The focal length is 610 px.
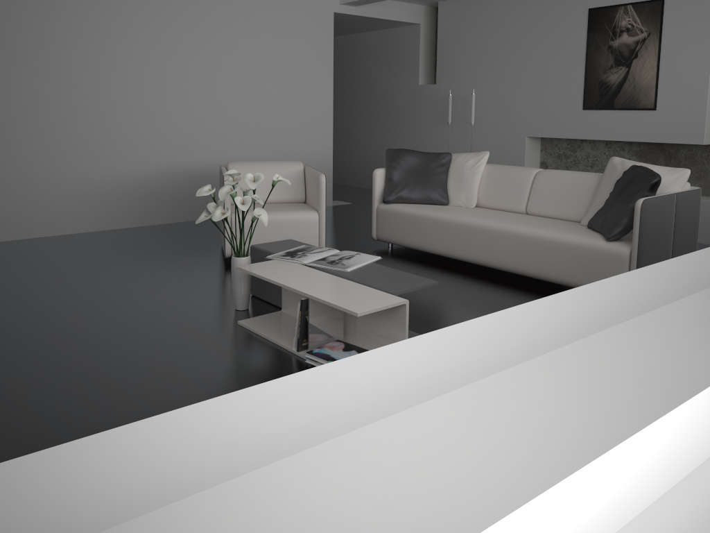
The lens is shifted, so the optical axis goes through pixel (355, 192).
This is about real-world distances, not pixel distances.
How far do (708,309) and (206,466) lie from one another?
510mm

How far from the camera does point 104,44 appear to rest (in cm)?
554

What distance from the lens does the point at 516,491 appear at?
32 centimetres

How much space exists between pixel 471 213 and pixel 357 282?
1.84 m

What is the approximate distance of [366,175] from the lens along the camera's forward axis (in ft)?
29.6

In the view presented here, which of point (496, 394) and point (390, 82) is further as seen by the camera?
point (390, 82)

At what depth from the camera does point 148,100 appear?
584 centimetres

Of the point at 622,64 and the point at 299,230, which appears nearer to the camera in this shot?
the point at 299,230

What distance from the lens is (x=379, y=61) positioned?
8.61 meters

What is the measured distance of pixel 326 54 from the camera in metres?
7.06

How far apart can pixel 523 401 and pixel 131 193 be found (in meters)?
5.87

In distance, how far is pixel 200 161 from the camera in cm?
624

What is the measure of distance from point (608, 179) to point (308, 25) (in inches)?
156

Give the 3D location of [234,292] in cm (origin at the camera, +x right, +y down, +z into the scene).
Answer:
(-68, 56, 345)

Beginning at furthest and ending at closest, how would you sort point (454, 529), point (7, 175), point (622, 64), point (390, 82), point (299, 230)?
point (390, 82) > point (622, 64) > point (7, 175) > point (299, 230) > point (454, 529)

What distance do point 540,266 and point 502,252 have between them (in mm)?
297

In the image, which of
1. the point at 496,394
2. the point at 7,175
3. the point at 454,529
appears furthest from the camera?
the point at 7,175

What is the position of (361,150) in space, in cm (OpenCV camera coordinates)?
(10, -63, 907)

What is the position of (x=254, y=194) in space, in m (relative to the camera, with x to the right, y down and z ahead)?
(-0.55, 0.01, 3.33)

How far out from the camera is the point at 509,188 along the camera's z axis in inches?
188

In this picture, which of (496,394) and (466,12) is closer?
(496,394)

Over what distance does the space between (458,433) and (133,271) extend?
13.9 ft

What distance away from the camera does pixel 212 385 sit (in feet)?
8.28
